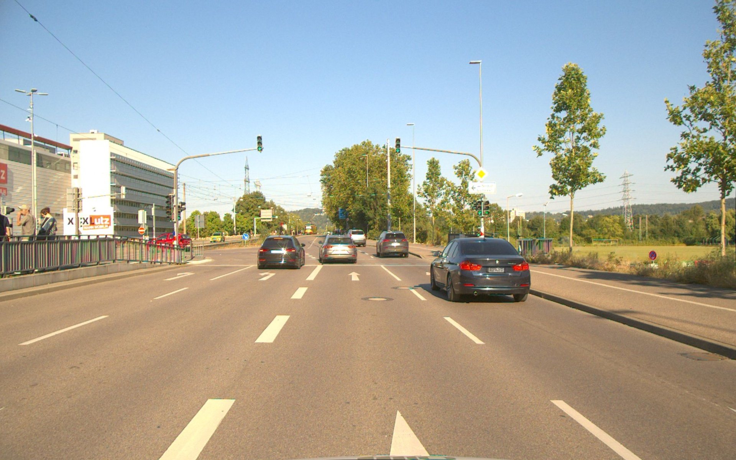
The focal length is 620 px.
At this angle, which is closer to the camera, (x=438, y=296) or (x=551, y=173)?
(x=438, y=296)

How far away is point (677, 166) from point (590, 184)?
37.9 feet

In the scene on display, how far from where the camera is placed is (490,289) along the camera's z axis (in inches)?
507

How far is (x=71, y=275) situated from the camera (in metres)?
17.9

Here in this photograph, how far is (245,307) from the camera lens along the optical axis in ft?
42.7

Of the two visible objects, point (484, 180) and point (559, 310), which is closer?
point (559, 310)

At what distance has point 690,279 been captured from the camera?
15980 millimetres

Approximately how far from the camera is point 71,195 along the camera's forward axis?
2486 inches

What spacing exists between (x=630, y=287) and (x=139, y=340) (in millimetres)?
12132

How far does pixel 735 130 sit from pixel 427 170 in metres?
47.1

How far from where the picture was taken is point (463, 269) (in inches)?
521

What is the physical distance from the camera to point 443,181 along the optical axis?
6188 centimetres

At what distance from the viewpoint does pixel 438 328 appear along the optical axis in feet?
33.3

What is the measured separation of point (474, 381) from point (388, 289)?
1095cm

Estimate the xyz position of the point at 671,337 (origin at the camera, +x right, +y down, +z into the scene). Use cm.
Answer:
(450, 160, 934)

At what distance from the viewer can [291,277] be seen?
859 inches

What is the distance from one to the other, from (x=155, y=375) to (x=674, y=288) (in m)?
12.6

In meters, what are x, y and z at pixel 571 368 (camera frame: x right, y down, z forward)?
(2.30, 1.58, 7.23)

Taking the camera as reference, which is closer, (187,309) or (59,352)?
(59,352)

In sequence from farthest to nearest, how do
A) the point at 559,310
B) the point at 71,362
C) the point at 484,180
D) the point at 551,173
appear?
1. the point at 484,180
2. the point at 551,173
3. the point at 559,310
4. the point at 71,362

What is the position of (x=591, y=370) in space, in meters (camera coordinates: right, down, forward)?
(2.52, 1.59, 7.15)

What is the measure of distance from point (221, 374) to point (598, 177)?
2331cm

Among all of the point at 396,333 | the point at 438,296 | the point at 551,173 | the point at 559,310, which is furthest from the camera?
the point at 551,173
